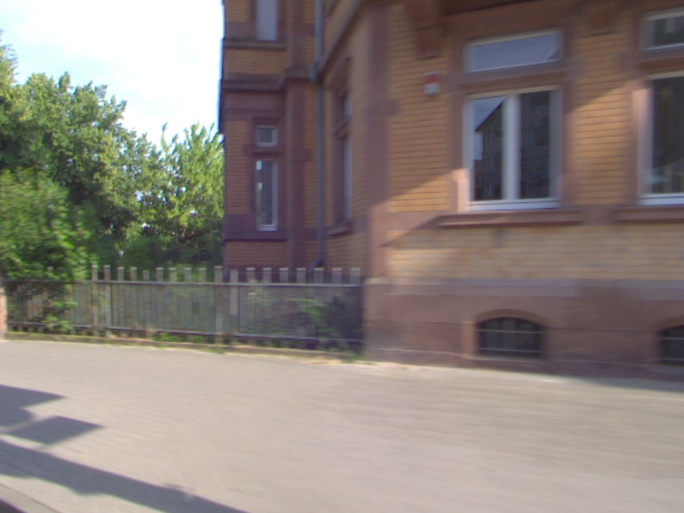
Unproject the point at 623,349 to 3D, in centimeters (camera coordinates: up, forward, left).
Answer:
(-102, 720, -315)

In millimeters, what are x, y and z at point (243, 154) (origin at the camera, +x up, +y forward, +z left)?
(1983, 12184, 2004)

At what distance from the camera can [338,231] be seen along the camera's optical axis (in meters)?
9.80

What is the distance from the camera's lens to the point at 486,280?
7.76m

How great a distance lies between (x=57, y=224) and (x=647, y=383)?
28.5 feet

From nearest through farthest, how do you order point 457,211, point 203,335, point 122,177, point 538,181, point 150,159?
point 457,211, point 203,335, point 538,181, point 122,177, point 150,159

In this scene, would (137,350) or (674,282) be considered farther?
(137,350)

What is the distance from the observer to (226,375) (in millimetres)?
7082

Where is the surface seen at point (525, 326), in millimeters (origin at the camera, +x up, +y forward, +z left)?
(-834, 7769, -2248)

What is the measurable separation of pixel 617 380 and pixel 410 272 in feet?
8.67

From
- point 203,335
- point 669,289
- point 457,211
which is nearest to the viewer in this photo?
point 669,289

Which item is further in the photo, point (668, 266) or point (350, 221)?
point (350, 221)

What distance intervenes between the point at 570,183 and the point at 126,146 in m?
36.9

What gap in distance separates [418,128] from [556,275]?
2.45 metres

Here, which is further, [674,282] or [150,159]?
[150,159]

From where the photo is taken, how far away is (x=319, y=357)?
27.3 feet

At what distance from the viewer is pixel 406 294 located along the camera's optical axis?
26.2 ft

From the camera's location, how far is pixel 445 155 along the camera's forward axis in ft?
26.0

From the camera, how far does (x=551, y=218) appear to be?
24.4 ft

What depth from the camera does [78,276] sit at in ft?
32.3

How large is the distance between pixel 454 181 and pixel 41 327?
24.5 ft

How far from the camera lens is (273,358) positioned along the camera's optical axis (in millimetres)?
8279

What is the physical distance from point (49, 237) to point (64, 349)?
2.42 meters
